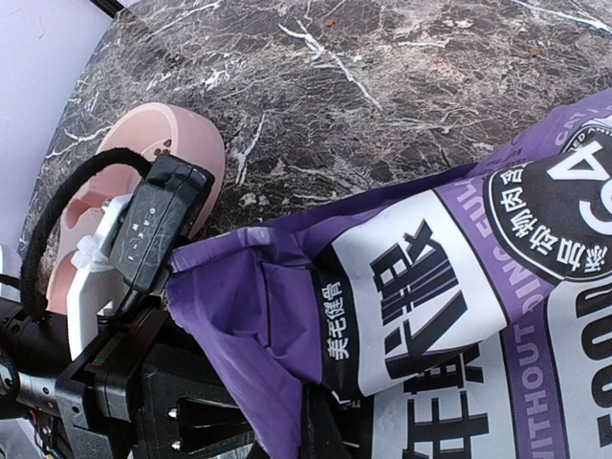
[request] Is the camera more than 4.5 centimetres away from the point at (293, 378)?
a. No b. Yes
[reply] b
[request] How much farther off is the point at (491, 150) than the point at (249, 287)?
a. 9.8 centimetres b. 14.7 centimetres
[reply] a
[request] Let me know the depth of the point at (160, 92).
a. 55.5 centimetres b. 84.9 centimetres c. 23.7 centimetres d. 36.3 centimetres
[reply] d
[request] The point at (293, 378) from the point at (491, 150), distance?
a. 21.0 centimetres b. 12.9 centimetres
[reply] a
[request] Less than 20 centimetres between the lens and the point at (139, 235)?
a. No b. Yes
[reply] b
